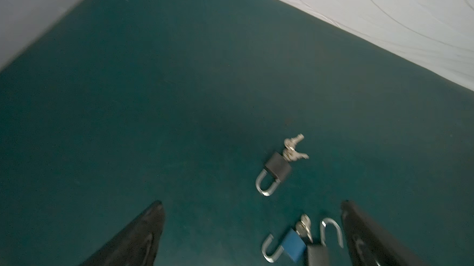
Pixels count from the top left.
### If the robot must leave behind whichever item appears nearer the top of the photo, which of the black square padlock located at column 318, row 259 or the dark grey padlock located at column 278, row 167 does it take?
the black square padlock

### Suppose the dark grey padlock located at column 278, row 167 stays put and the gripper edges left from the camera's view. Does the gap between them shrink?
no

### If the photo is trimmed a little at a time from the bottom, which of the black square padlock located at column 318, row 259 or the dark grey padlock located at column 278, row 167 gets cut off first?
the black square padlock

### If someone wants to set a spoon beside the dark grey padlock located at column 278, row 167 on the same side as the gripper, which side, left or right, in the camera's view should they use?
left

